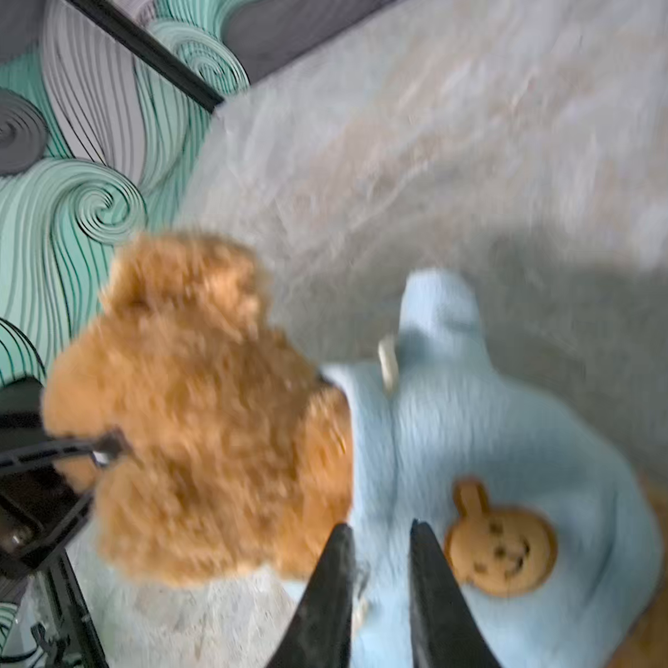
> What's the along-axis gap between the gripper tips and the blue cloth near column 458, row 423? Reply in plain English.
The blue cloth near column 458, row 423 lies ahead of the gripper tips, along the gripper axis, by 0.034m.
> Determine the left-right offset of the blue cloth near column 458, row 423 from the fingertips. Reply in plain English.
In the left-right direction, the blue cloth near column 458, row 423 is displaced from the claw by 0.027m to the right.
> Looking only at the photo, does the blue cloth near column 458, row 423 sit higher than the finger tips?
Yes.
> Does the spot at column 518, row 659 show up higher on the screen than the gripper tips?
No.
